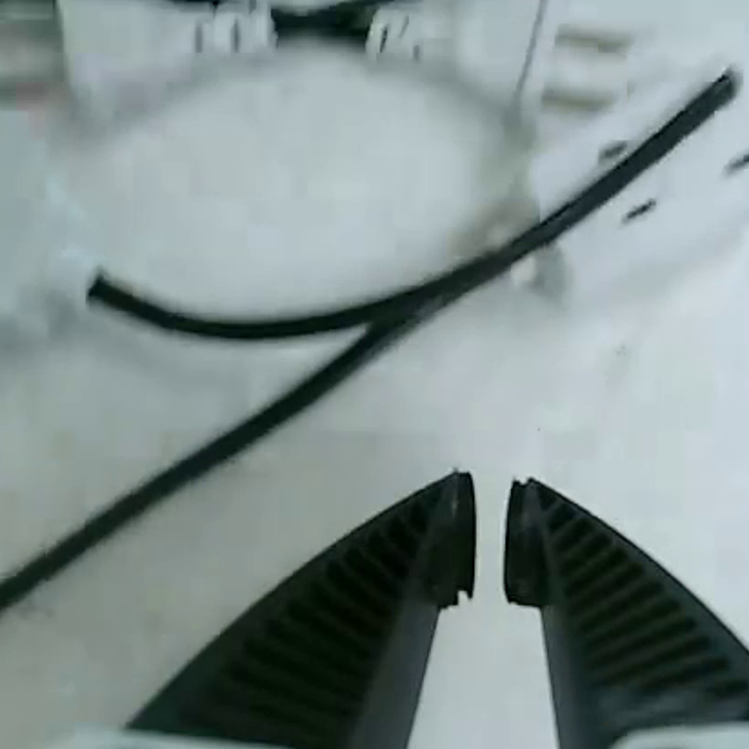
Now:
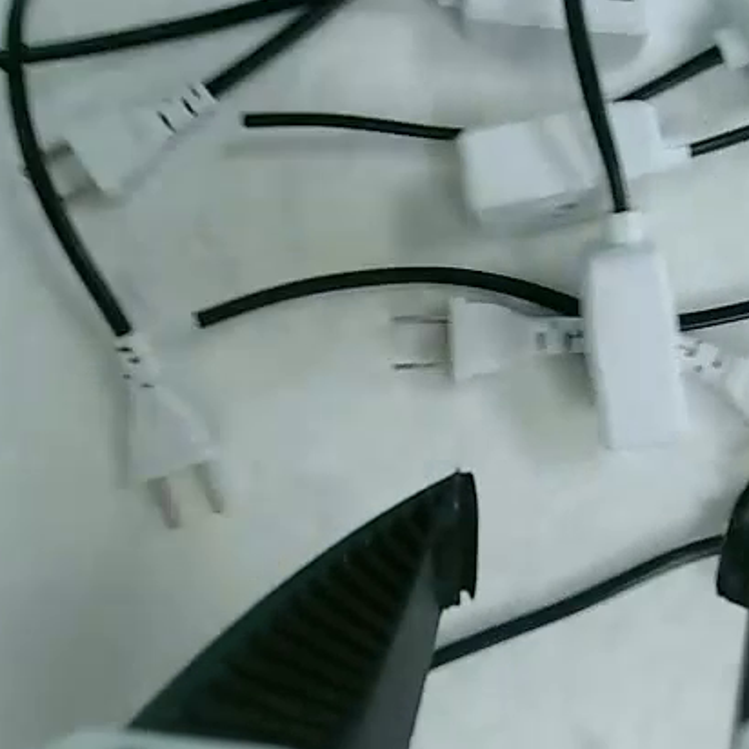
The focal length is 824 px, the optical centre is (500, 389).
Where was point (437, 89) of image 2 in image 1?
out of view
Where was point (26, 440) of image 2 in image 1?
out of view
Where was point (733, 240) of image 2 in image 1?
out of view
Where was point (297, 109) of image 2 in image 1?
out of view
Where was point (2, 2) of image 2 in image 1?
out of view
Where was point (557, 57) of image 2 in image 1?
out of view
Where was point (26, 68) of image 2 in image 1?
out of view
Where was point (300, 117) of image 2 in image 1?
out of view
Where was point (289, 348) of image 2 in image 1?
out of view
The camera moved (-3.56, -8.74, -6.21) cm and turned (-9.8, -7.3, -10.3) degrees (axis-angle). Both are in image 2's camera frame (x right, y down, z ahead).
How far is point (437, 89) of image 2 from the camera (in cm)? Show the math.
In image 1: out of view, so can't triangulate
Depth: about 23.1 cm
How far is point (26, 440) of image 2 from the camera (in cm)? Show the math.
In image 1: out of view, so can't triangulate
Depth: about 23.2 cm
